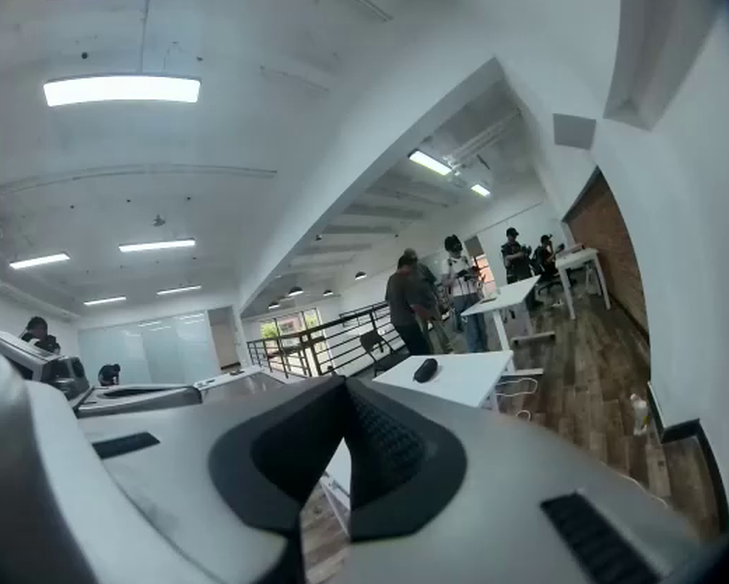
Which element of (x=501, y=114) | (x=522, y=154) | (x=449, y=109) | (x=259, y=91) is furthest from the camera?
(x=522, y=154)

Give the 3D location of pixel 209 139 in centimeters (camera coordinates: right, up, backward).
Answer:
(-163.0, 157.9, -154.4)

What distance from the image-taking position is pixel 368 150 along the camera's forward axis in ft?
4.52

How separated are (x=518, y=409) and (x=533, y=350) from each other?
0.99 meters

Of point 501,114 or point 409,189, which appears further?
point 409,189

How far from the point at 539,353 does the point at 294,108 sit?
353.1 cm

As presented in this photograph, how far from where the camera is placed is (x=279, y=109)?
1.56 meters

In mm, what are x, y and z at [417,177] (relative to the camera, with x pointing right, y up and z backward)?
(1129, 2340, -3922)

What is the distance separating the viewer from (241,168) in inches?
85.62

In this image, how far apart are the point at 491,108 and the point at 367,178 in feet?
7.80

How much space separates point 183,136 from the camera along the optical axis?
135.4 centimetres

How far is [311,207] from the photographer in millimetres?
2096

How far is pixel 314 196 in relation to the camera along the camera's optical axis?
2017 mm

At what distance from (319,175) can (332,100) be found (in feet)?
2.45

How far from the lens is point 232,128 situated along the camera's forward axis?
61.06 inches

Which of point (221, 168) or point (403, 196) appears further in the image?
point (403, 196)

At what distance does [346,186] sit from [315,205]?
0.53 metres

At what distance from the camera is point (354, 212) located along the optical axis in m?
4.59

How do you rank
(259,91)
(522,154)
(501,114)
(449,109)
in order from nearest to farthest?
(449,109) → (259,91) → (501,114) → (522,154)

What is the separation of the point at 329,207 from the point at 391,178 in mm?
2394

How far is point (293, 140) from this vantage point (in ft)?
6.72

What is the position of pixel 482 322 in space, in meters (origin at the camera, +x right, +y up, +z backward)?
(1.327, -0.365, -2.252)

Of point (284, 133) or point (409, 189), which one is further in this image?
point (409, 189)
